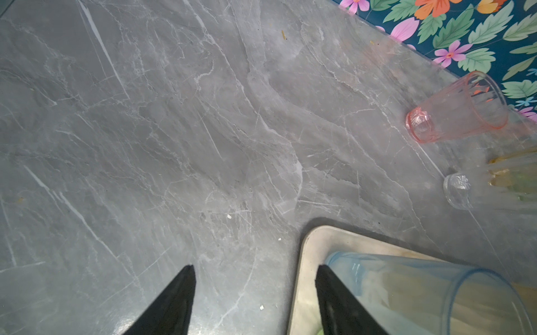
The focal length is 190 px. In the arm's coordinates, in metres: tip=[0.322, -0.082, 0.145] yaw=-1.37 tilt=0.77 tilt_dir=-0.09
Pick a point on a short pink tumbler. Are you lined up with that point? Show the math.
Short pink tumbler: pixel (467, 109)
Going straight down, the gripper lands at: (224, 247)
Error right in the picture: about 0.309 m
Error up in the picture: about 0.163 m
Picture right, in the arm's axes = (cos(yaw), sin(yaw)) = (cos(-1.37), sin(-1.37)) = (0.199, -0.980)
Picture up, in the arm's axes = (-sin(yaw), cos(yaw)) = (0.980, 0.199)
Move = error right * picture right + error up * picture up = 0.309 * (0.199, -0.980) + 0.163 * (0.980, 0.199) = (0.221, -0.270) m
Goal = tip + move = (0.322, -0.082) + (0.221, -0.270) = (0.543, -0.352) m
Length of the move = sqrt(0.221^2 + (-0.270)^2) = 0.349 m
Lined up (within 0.02 m)? 0.349 >= 0.02, so no
